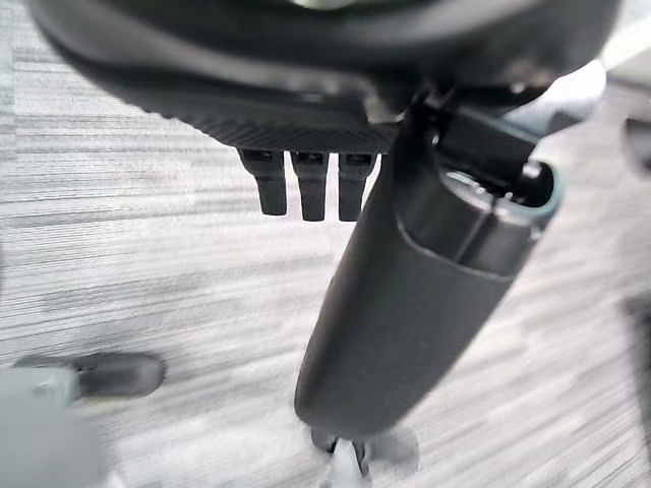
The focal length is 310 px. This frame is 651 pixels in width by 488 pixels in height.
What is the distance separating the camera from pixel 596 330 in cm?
98.2

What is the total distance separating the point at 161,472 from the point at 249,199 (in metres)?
0.50

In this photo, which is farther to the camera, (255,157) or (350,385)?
(255,157)

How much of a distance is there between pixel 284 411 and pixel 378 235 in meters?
0.63

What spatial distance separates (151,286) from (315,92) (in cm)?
59.3

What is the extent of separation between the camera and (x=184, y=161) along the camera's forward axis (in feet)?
1.91

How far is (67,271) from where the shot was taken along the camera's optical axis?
1.659 feet

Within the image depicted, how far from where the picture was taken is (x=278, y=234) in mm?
626

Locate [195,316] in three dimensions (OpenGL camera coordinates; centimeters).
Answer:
(-26.1, -10.9, -55.9)

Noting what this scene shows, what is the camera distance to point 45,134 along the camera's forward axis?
51.3 cm

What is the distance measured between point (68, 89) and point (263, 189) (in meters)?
0.61

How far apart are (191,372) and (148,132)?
1.445 ft

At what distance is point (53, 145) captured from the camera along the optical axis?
516mm

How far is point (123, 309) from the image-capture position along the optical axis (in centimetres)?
52.5

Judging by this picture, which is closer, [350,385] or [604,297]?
[350,385]

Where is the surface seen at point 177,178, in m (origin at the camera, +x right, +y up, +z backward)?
(-0.301, 0.144, -0.574)

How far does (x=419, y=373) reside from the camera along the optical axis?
6.8cm

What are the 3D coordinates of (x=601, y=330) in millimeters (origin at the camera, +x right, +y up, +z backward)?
(835, -238, -991)

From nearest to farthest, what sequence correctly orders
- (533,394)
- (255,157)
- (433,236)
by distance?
(433,236)
(255,157)
(533,394)

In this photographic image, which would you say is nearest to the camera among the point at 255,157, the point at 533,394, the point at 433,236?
the point at 433,236

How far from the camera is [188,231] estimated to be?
22.46 inches

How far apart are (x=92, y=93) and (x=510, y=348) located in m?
1.08

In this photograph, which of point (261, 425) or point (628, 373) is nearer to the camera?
point (261, 425)
